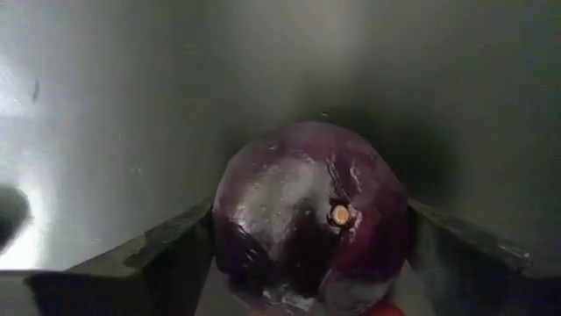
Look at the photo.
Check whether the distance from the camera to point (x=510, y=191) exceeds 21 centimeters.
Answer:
no
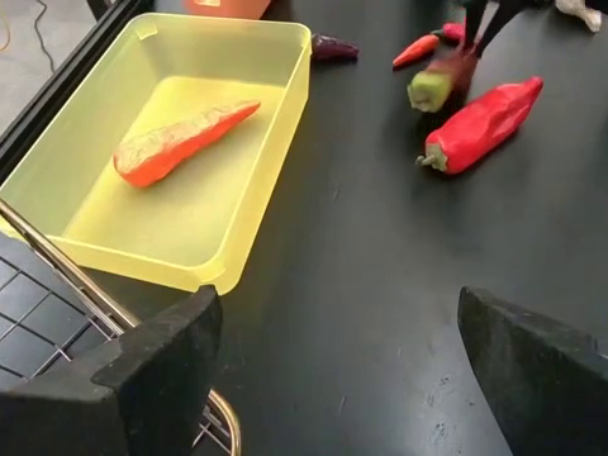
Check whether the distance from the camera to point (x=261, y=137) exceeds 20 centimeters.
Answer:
yes
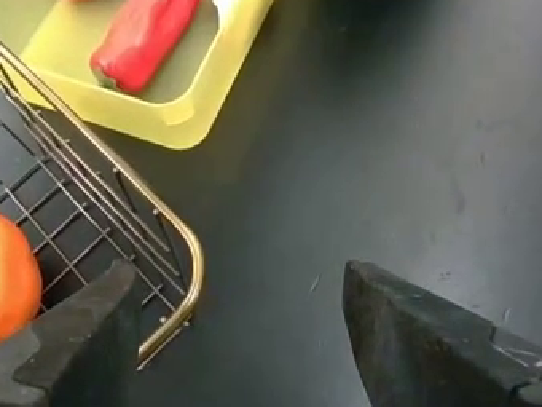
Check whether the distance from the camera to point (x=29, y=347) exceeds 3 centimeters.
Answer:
yes
